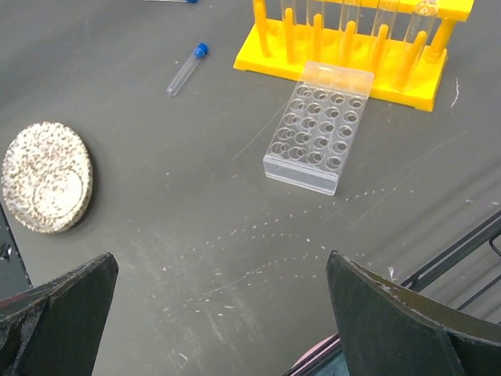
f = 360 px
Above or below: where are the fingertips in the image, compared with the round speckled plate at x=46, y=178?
In the image, the fingertips are below the round speckled plate at x=46, y=178.
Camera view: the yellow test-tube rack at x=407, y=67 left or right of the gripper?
Right, I think.
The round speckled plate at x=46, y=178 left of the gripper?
Yes
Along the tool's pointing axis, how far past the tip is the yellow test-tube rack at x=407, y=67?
Around 26.4 cm to go.
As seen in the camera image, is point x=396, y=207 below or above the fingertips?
Point x=396, y=207 appears above the fingertips in the camera image.
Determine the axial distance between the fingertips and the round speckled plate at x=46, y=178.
The round speckled plate at x=46, y=178 is 23.5 cm ahead.
